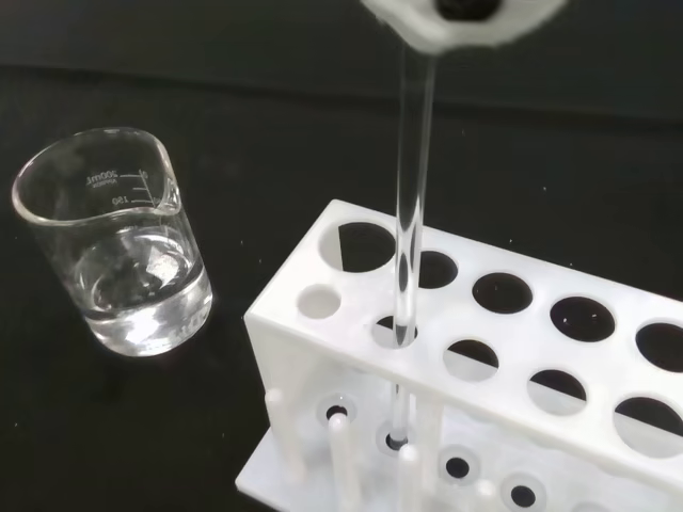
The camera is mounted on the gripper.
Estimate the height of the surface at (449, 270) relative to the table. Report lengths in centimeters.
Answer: 8.2 cm
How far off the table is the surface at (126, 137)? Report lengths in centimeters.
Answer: 9.5 cm
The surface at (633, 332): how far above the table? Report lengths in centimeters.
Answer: 8.9 cm
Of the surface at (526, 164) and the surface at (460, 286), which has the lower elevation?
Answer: the surface at (526, 164)
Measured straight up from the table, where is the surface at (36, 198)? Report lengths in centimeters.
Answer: 8.8 cm
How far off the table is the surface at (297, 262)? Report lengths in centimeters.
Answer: 9.0 cm
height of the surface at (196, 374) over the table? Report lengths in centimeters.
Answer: 0.0 cm
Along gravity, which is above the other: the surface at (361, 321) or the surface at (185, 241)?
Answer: the surface at (361, 321)
